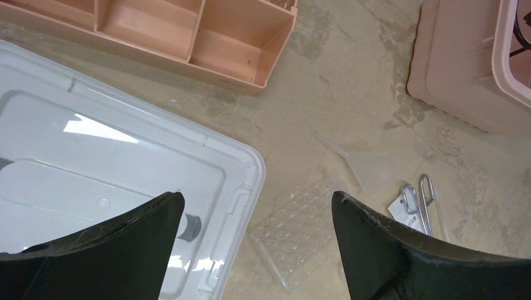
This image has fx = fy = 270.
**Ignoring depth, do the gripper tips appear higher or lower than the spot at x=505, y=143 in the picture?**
Lower.

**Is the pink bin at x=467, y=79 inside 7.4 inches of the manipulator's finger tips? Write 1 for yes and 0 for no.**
0

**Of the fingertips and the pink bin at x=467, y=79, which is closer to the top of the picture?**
The pink bin at x=467, y=79.

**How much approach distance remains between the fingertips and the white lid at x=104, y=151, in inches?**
3.9 inches.

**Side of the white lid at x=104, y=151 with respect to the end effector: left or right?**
Left.

